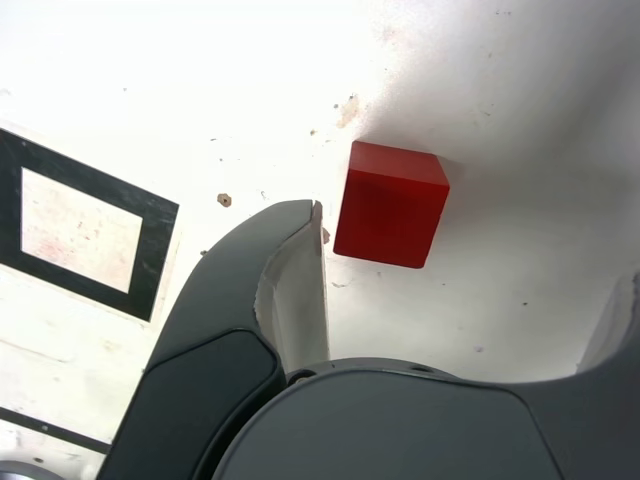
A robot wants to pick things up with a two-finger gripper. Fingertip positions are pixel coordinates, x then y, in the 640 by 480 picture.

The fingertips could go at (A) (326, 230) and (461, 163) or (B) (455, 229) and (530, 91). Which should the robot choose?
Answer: A

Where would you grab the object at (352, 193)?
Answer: [[320, 181], [451, 205]]

